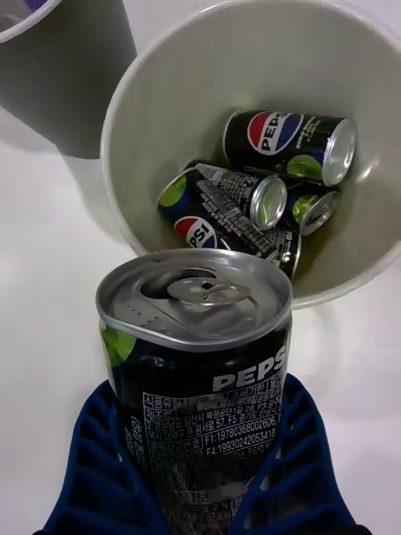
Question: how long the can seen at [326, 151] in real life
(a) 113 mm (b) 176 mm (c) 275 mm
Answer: (a) 113 mm

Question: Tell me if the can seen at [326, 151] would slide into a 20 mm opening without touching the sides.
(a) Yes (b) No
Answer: (b) No

